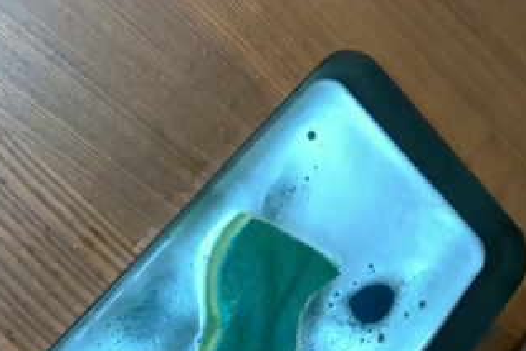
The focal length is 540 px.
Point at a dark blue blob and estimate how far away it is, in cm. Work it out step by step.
Location: (371, 303)
Endpoints: (356, 315), (389, 288)
Span in the image = sqrt((389 - 356)**2 + (315 - 288)**2) = 43 px
Physical span ~ 2.8 cm
Distance from the camera = focal length * physical span / span in the image = 540 * 2.8 / 43 = 35.2 cm
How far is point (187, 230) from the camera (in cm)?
30.7
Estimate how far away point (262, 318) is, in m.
0.291
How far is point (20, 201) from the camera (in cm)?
28.7
